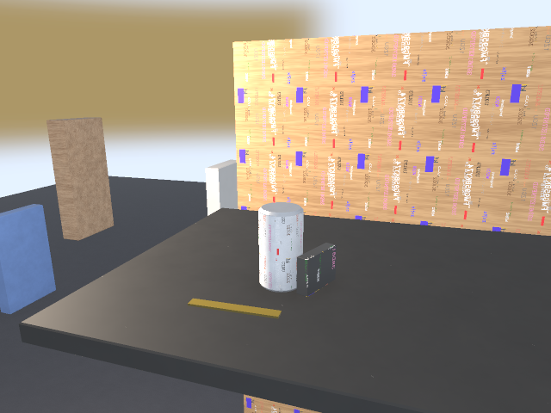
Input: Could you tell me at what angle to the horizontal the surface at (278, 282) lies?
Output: 90 deg
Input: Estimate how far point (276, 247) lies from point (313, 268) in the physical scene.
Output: 61 mm
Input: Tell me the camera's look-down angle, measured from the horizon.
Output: 15 deg
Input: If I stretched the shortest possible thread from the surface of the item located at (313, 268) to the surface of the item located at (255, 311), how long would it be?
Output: 57 mm
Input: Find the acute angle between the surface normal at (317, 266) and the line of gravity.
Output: 90 deg
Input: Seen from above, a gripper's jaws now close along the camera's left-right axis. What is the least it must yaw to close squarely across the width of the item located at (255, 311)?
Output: 74 deg
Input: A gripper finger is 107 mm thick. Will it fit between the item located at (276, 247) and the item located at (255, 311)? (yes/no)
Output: no
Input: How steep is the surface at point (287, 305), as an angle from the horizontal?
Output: 0 deg
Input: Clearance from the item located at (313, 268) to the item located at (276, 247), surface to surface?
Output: 5 mm
